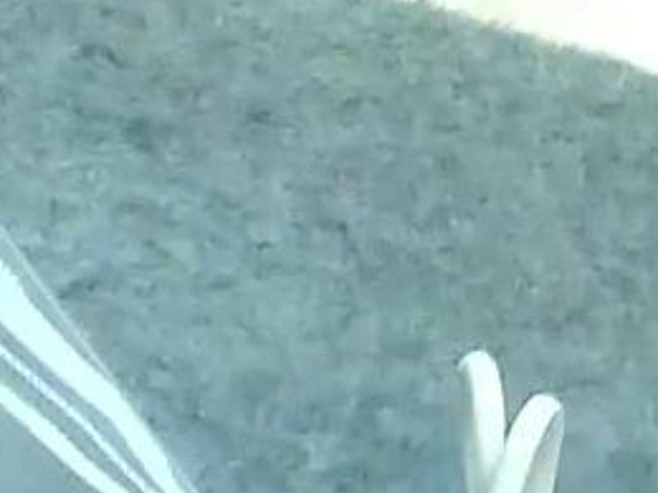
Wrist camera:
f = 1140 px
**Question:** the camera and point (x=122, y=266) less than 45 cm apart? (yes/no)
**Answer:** Yes.

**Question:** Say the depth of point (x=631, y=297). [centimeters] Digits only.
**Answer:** 26.7

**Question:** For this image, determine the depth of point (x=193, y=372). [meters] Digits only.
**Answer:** 0.247

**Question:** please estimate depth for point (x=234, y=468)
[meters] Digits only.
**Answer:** 0.233

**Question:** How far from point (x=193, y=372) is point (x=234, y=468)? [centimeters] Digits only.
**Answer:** 2.5

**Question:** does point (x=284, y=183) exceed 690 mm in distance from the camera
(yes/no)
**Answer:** No.

